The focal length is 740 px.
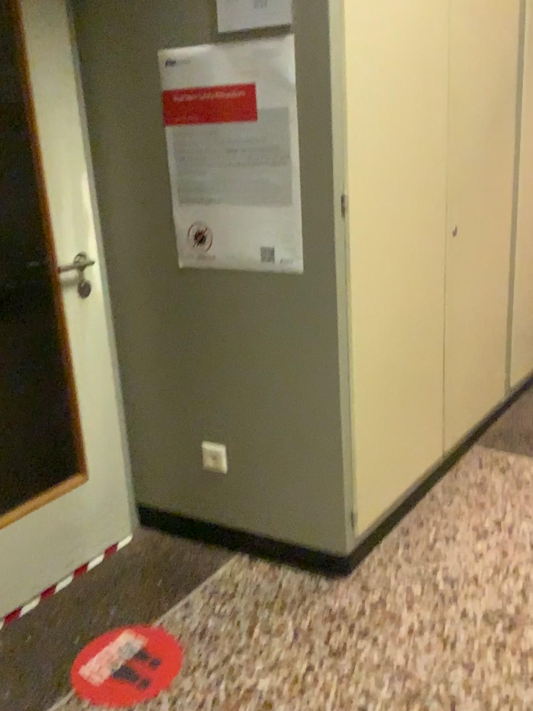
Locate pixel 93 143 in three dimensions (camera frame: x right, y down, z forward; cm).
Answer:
(-52, -63, 218)

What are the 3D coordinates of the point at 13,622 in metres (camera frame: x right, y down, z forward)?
(-0.75, 0.79, 2.19)

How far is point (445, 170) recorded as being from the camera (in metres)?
2.39

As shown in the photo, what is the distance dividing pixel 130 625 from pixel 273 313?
3.24 feet

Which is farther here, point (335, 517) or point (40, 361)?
point (40, 361)

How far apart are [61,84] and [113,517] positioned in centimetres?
140

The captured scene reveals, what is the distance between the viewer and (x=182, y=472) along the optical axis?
7.98ft

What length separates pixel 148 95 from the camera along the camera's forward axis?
2.06 metres

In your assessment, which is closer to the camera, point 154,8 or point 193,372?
point 154,8

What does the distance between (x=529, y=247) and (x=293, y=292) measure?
1.70m

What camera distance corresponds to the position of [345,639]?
2.03 m

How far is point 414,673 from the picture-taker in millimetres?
1885

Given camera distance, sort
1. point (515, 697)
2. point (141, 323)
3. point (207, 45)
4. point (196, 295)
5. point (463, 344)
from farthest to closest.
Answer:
point (463, 344) → point (141, 323) → point (196, 295) → point (207, 45) → point (515, 697)

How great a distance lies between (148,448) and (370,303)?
3.02ft

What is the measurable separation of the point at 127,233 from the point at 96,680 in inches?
49.6

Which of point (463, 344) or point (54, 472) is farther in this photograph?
point (463, 344)

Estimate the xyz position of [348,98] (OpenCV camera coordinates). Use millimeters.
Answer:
(207, -643, 1830)

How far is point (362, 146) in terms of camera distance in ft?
6.33

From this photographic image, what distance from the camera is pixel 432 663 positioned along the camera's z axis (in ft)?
6.29

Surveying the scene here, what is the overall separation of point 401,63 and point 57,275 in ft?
3.81

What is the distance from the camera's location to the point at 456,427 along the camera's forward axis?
9.21 ft

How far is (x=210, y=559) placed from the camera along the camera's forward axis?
2.43 meters

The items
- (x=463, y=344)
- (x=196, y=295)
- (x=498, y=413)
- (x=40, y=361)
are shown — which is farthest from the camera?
(x=498, y=413)
